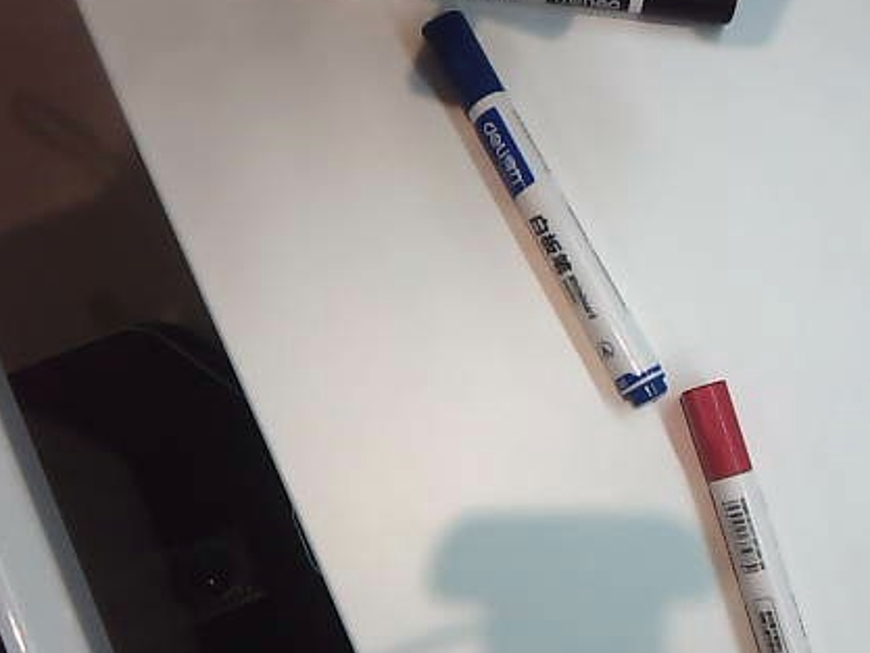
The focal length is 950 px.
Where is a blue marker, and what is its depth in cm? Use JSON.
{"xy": [608, 322], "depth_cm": 30.9}
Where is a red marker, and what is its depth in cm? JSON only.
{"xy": [710, 414], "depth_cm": 30.8}
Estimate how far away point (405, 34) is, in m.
0.328
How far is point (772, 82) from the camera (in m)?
0.332
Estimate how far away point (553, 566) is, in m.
0.316
